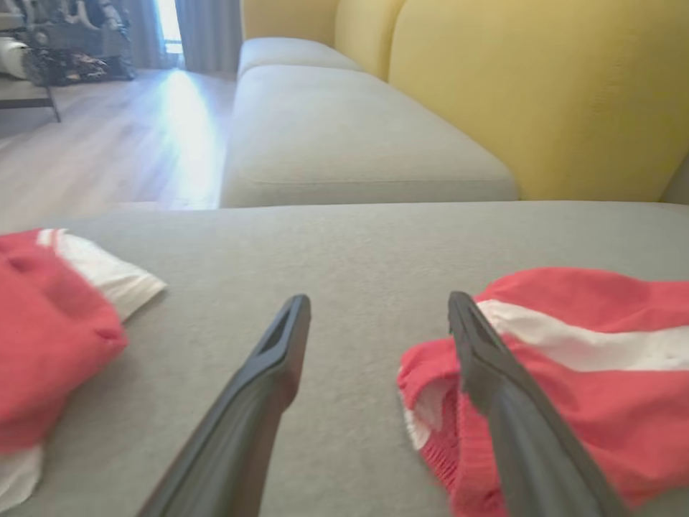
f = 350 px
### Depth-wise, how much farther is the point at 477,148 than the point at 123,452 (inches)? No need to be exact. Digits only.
23

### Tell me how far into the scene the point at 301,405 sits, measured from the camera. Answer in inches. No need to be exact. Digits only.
8

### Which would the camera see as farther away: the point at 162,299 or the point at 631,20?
point at 631,20

